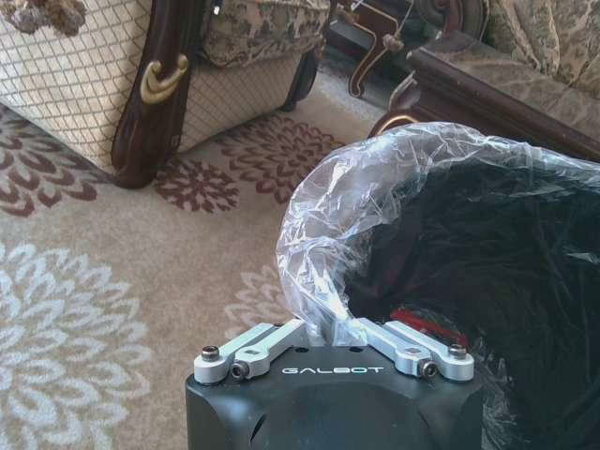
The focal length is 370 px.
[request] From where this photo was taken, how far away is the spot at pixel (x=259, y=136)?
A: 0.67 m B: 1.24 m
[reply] B: 1.24 m
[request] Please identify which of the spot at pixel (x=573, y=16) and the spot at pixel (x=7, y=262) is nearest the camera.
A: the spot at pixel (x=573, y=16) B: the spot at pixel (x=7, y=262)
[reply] B: the spot at pixel (x=7, y=262)
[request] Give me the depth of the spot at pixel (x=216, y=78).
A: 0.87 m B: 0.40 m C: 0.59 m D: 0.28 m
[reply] A: 0.87 m
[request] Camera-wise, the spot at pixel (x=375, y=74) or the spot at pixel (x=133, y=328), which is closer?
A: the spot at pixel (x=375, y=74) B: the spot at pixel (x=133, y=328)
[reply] B: the spot at pixel (x=133, y=328)
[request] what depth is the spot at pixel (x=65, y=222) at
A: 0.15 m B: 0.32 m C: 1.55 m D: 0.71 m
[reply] D: 0.71 m
